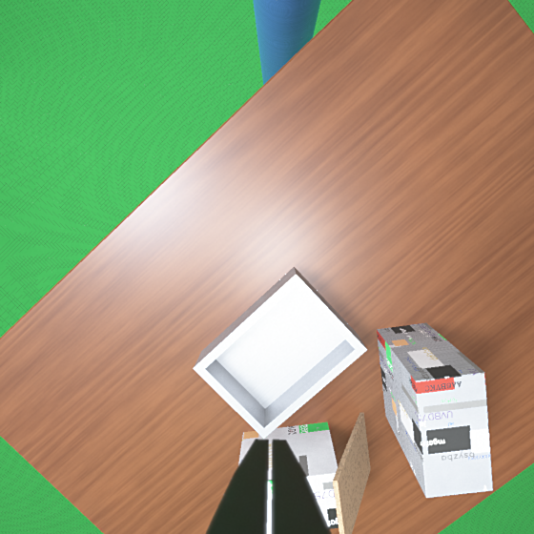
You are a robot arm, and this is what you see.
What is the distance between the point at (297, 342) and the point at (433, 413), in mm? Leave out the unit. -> 172
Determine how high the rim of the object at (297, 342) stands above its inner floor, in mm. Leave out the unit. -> 43
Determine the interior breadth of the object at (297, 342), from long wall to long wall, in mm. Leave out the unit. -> 91
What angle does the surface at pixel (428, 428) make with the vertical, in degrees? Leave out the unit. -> 90
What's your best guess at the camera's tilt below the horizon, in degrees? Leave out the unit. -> 81
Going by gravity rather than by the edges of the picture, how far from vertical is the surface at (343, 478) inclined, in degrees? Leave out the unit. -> 22
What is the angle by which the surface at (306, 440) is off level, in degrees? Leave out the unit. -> 90
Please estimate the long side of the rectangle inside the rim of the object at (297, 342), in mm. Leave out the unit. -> 129
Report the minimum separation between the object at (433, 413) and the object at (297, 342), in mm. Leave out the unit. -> 21
